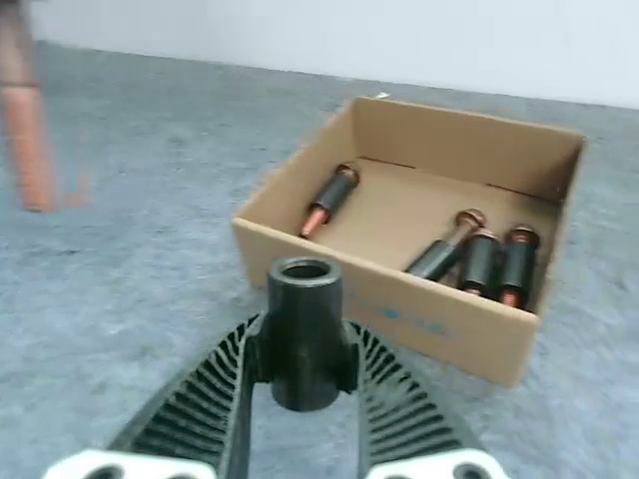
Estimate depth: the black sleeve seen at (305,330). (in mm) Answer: 106 mm
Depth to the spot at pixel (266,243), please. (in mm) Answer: 231 mm
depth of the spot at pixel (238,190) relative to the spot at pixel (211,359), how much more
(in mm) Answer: 239 mm
